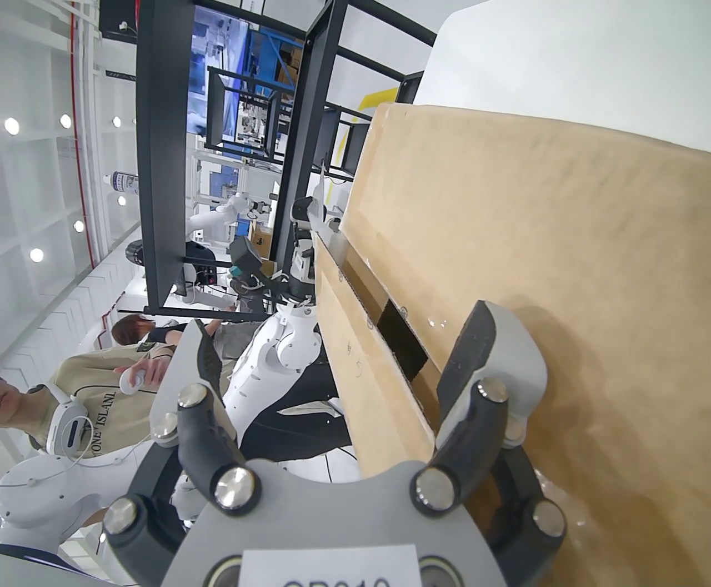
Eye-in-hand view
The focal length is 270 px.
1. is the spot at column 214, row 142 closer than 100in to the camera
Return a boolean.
True
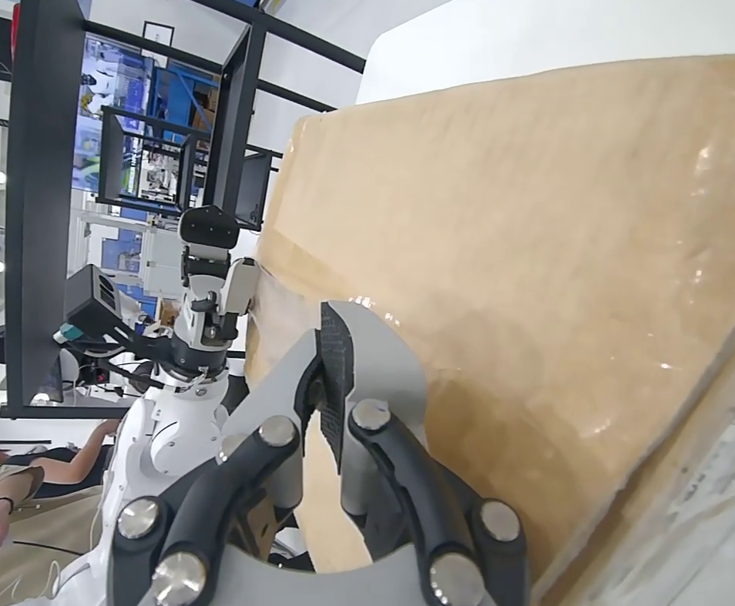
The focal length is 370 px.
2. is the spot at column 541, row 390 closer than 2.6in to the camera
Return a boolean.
False
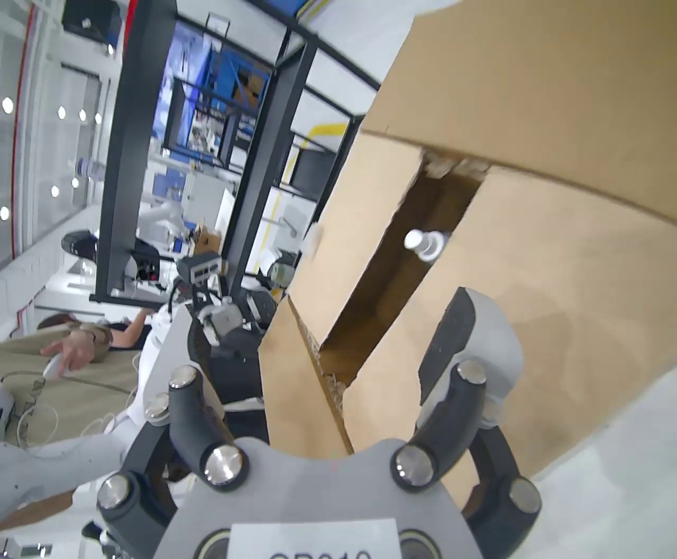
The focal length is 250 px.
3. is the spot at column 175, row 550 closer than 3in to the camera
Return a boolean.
True
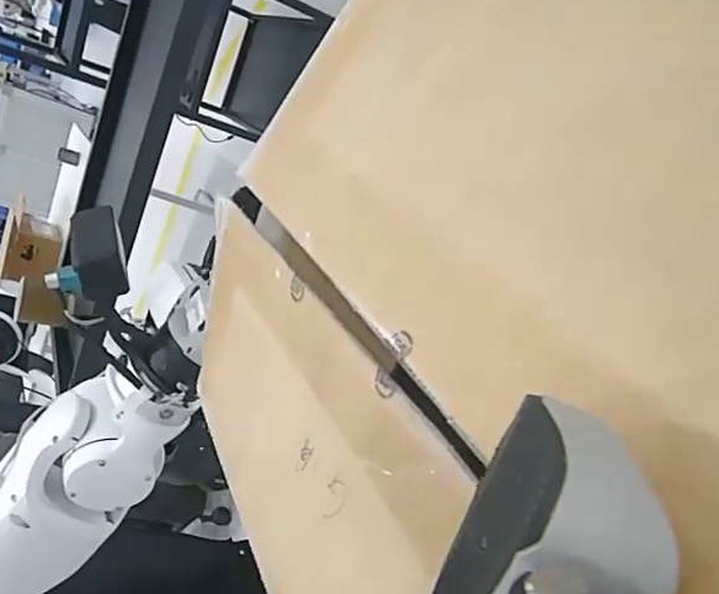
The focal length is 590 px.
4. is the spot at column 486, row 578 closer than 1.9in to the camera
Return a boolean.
False
